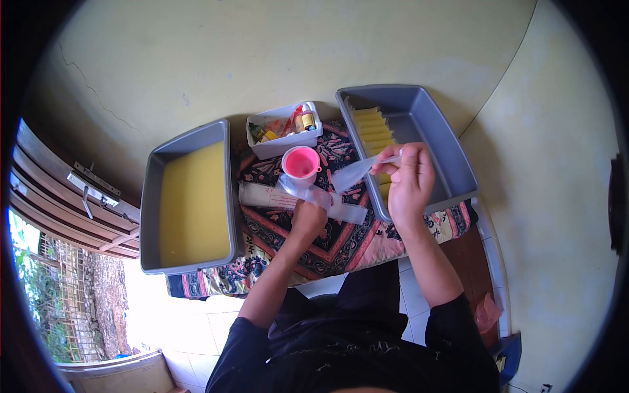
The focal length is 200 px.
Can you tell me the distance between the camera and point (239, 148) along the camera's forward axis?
56.6 cm

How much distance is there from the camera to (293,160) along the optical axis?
1.583 feet

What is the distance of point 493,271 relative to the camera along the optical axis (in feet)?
2.422

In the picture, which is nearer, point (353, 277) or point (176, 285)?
point (176, 285)

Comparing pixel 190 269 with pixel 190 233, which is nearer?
pixel 190 269

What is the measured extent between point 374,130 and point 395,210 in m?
0.332

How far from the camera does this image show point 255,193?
0.511 metres

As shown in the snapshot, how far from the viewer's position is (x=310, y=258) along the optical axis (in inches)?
18.57

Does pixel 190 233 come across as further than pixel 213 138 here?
No

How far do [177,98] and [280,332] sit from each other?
0.693 meters

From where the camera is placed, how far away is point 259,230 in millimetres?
494

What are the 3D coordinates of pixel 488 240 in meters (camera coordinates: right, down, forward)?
(0.963, 0.203, 0.811)

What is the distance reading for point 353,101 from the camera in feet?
1.657

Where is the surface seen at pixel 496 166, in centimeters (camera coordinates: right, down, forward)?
(88.7, -18.6, 68.2)

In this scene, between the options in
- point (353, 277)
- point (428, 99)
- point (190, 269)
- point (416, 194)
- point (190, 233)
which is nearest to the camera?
point (416, 194)

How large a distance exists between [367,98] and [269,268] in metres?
0.519

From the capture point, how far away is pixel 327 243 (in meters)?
0.484

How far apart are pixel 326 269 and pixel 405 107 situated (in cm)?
56.3

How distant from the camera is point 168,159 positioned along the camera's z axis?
0.518 meters

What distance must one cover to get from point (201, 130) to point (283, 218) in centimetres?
34.8

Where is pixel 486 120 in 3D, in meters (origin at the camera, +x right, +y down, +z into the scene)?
(0.822, -0.407, 0.652)

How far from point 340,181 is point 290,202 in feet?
0.506

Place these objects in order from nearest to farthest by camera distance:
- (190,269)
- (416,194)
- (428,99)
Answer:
1. (416,194)
2. (190,269)
3. (428,99)
